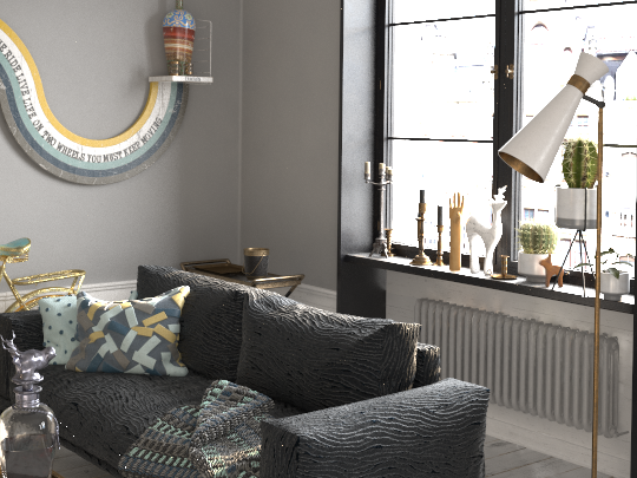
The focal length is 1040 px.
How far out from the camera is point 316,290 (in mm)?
5575

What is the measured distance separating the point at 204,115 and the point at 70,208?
0.97 m

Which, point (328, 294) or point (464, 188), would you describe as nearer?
point (328, 294)

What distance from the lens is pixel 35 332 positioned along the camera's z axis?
474cm

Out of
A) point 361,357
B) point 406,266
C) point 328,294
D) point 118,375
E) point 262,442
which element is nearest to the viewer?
point 262,442

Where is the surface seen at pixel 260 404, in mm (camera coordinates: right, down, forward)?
(-203, 570, 3687)

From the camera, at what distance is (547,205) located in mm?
43450

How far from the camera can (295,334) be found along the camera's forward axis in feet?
12.9

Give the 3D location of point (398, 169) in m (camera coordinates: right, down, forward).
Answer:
(0.43, -0.38, 5.61)

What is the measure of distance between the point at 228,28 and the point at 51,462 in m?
3.72

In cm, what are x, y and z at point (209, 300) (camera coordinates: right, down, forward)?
(-46, 26, 443)

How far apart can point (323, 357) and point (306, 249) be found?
1.95m

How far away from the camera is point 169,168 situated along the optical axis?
19.1 feet

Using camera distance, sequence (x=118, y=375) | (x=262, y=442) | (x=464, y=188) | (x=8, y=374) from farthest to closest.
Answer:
(x=464, y=188) > (x=8, y=374) > (x=118, y=375) > (x=262, y=442)

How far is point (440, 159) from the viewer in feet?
158

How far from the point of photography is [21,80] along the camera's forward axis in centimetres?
521

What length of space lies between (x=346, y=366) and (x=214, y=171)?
2.57 metres

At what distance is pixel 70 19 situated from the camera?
5.37m

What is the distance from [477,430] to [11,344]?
159 cm

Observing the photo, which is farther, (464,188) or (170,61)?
(464,188)

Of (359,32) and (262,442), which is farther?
(359,32)

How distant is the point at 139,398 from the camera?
13.4 ft

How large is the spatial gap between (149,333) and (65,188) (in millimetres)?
1378
